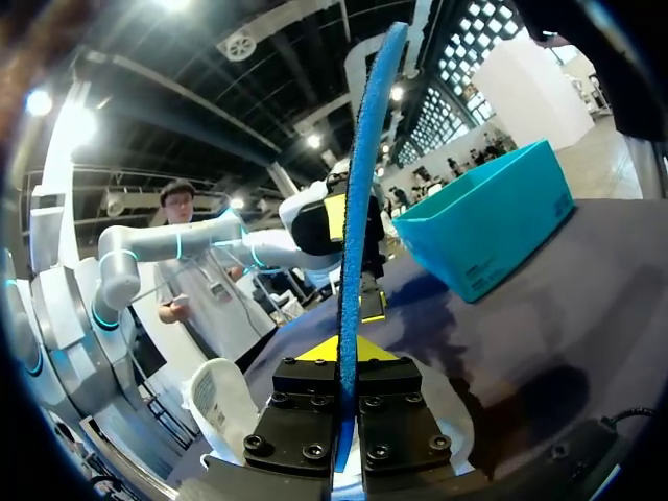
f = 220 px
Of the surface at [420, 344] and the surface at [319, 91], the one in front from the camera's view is the surface at [420, 344].
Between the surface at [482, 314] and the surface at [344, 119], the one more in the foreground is the surface at [482, 314].
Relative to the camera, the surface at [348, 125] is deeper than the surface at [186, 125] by 3.48 m.
